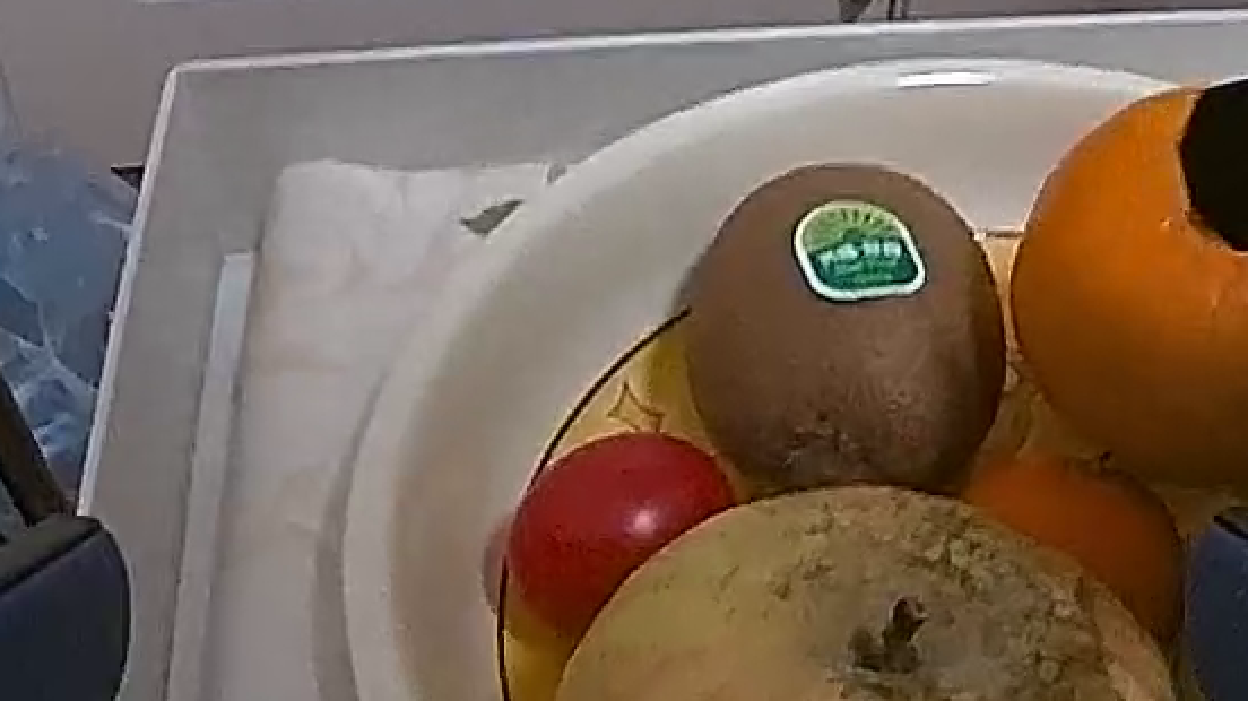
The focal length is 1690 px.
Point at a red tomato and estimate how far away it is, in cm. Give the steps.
Pixel: (611, 503)
Opposite edges: (514, 593), (689, 443)
Size in the image = √((689 - 514)² + (593 - 443)²) = 230 px
Real size ≈ 3.2 cm
Distance = focal length · real size / size in the image = 1690 · 3.2 / 230 = 23.5 cm
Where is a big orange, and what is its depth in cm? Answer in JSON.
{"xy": [1201, 360], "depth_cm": 20.6}
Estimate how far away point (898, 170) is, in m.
0.27
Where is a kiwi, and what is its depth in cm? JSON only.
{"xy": [851, 331], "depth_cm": 23.9}
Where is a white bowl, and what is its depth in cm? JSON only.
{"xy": [586, 270], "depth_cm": 26.9}
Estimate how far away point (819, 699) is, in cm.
16.2
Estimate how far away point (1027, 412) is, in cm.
24.2
